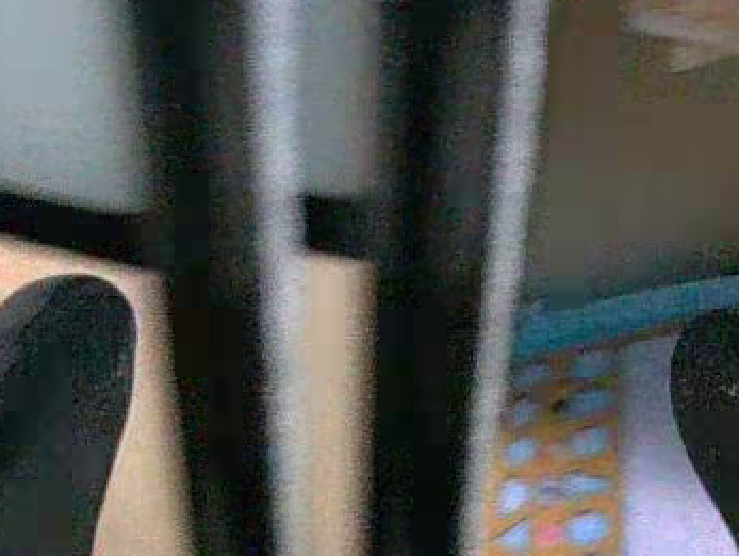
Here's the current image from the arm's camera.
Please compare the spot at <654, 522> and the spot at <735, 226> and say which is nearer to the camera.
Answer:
The spot at <654, 522>.
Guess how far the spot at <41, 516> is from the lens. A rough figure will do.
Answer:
7 cm.
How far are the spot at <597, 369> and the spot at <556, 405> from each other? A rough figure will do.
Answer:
4 cm.
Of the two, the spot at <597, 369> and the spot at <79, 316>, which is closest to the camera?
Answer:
The spot at <79, 316>.
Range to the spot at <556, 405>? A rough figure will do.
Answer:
70 cm.
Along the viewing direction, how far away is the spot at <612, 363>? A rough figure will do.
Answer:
70 cm.
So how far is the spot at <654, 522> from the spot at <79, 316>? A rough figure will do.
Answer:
56 cm.
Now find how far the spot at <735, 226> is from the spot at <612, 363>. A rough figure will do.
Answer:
16 cm.
